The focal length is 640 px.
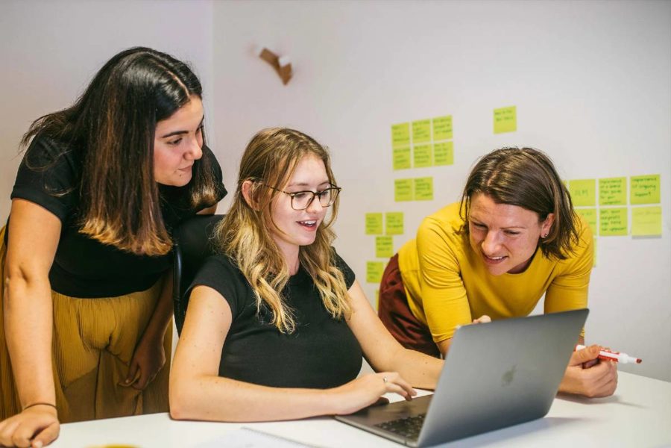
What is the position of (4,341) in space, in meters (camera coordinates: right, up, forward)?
(-0.76, -0.27, 1.48)

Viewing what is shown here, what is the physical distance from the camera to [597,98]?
2.18 m

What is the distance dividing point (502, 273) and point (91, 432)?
1035mm

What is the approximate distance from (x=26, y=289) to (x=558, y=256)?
121 centimetres

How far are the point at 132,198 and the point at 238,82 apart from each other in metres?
2.19

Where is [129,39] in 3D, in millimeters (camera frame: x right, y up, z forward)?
(-948, 849, 2947)

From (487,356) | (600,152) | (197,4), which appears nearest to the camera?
(487,356)

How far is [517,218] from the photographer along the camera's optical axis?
1523 millimetres

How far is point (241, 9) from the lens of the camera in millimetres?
3311

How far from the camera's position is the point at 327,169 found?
1.50 meters

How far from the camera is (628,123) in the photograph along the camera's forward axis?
2.12 m

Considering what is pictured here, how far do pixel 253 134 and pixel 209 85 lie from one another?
42 cm

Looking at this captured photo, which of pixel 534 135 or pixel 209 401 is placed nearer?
pixel 209 401

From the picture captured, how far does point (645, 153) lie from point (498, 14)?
0.75 metres

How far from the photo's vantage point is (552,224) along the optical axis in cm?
156

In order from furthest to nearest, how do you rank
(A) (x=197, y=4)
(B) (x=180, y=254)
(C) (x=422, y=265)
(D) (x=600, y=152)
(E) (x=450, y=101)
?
(A) (x=197, y=4)
(E) (x=450, y=101)
(D) (x=600, y=152)
(C) (x=422, y=265)
(B) (x=180, y=254)

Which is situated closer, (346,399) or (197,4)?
(346,399)

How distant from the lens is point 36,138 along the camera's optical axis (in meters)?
1.32

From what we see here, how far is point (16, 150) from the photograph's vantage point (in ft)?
8.03

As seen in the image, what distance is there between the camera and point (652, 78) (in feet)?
6.82

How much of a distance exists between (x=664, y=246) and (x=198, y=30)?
2.46 metres

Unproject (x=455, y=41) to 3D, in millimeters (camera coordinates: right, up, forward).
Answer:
(478, 724, 2545)

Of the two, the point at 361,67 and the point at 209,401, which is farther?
the point at 361,67
